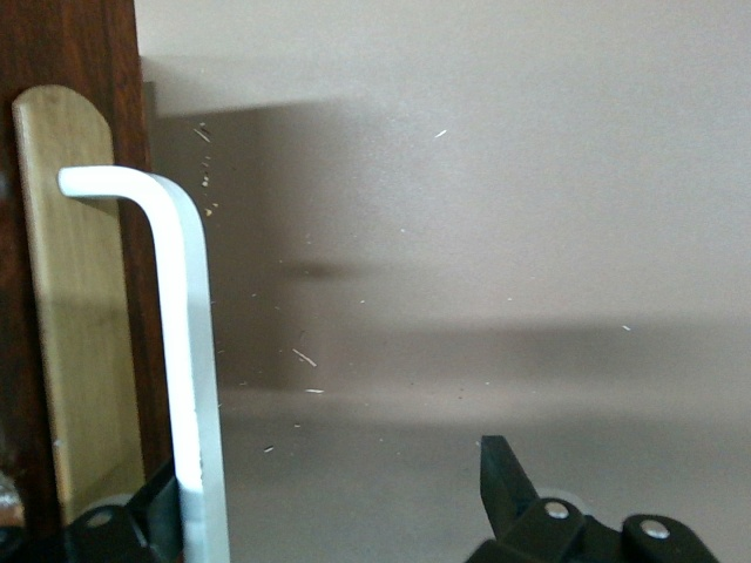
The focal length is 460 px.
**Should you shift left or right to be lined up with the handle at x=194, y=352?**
left

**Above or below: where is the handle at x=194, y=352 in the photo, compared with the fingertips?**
above

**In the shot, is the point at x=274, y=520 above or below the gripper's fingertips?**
below

